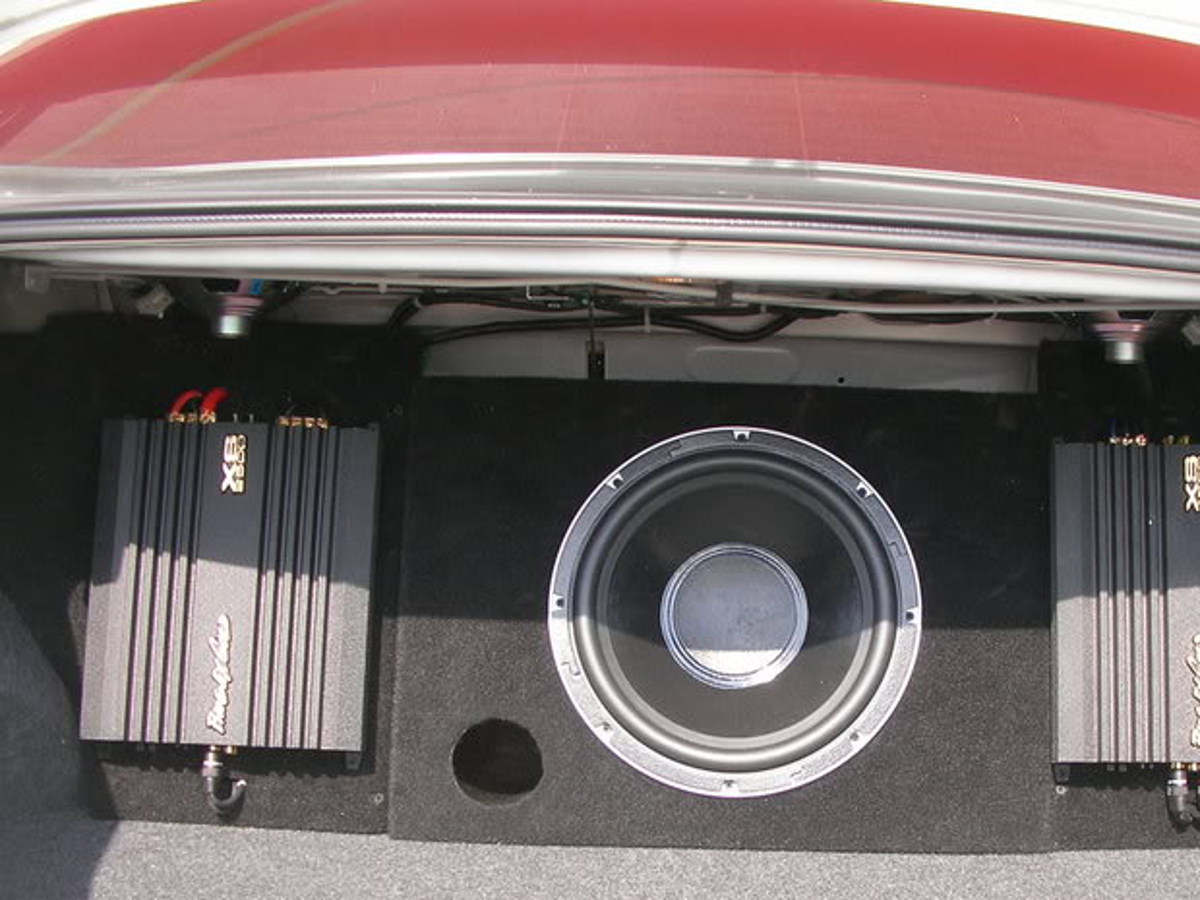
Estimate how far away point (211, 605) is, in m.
1.387
